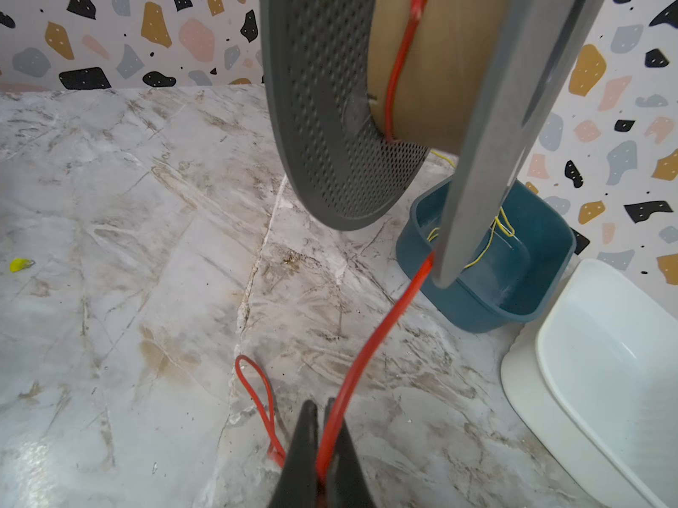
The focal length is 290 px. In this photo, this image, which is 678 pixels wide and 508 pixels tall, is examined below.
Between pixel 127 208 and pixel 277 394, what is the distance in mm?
232

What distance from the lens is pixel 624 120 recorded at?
437 mm

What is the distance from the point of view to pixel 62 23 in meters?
0.347

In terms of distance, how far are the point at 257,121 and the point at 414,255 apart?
0.997 ft

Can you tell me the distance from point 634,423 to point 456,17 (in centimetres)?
44.6

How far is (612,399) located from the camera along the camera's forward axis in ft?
1.157

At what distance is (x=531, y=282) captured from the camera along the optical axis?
14.76 inches

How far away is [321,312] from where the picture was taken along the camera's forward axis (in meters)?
0.291

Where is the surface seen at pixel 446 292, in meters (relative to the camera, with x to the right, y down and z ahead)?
(0.113, 0.039, 0.313)

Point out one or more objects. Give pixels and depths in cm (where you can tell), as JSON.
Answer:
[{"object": "cable", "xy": [379, 335]}, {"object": "spool", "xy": [330, 111], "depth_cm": 11.5}]

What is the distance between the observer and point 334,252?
1.111 feet

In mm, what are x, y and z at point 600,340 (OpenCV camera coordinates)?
(338, 106, 399)

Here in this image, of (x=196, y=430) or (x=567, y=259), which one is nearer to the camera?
(x=196, y=430)

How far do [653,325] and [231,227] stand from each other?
1.707 feet

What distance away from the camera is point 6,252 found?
0.733ft

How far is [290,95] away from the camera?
97mm

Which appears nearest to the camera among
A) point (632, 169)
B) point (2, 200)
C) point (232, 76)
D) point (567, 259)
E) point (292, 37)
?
point (292, 37)

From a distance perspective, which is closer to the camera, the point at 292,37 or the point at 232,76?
the point at 292,37
